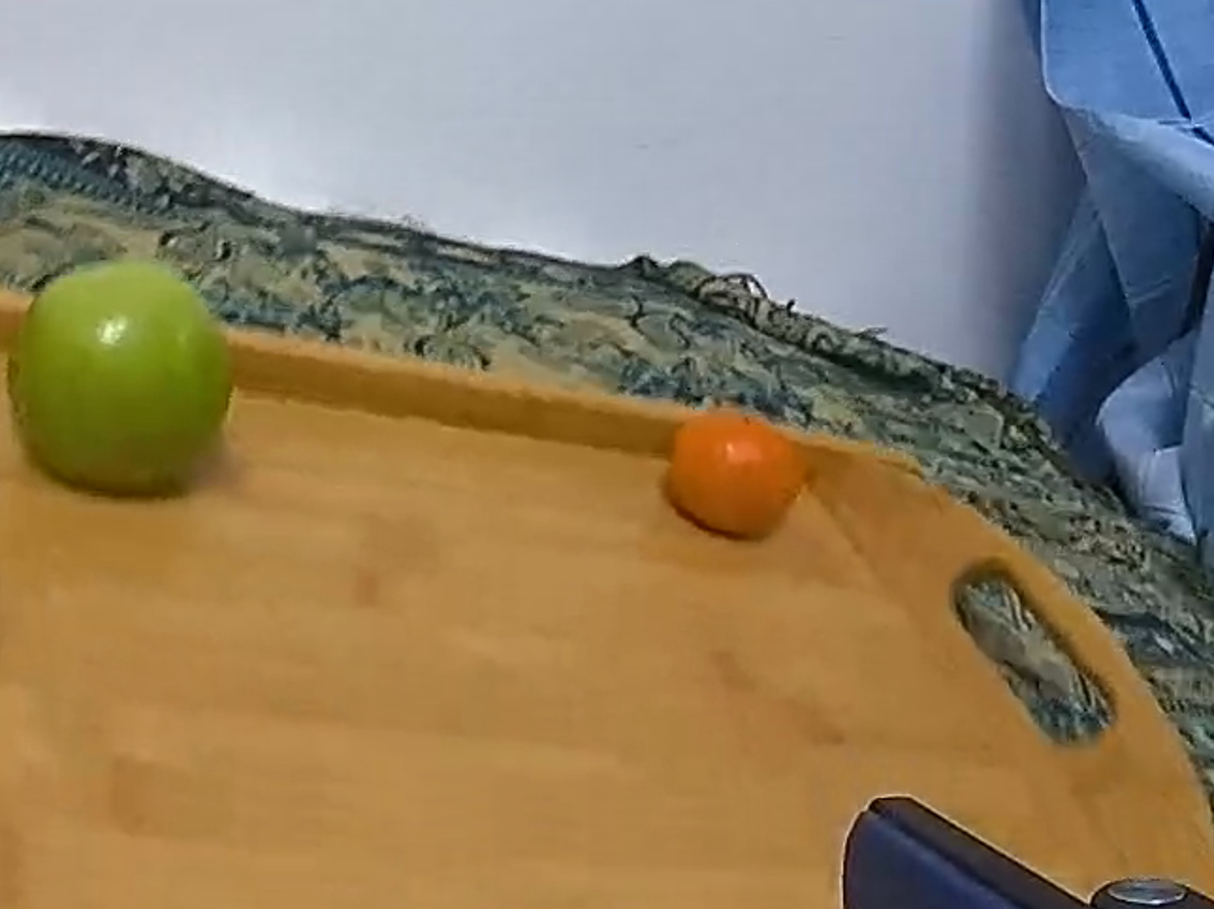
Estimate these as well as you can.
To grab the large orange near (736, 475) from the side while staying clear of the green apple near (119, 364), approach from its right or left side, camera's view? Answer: right
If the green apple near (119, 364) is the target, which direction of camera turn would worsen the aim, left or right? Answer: right
